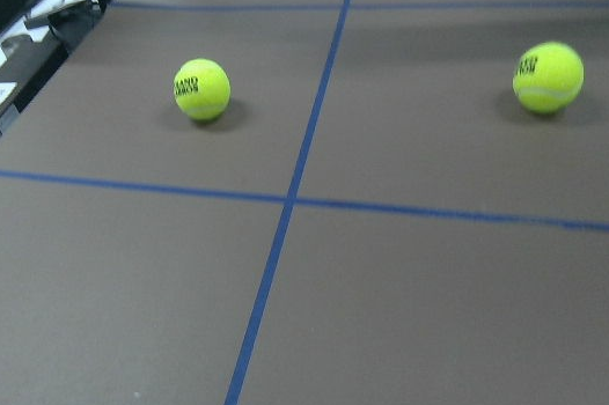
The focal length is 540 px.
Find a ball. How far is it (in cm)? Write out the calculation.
Location: (550, 73)
Edge pixels: (548, 42), (548, 113)
Size in the image = 113 - 42 = 71 px
Actual size ≈ 7.5 cm
Depth = focal length × actual size / size in the image = 540 × 7.5 / 71 = 57.0 cm
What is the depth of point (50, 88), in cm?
76.1
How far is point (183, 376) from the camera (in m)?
0.431
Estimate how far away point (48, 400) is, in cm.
43.1
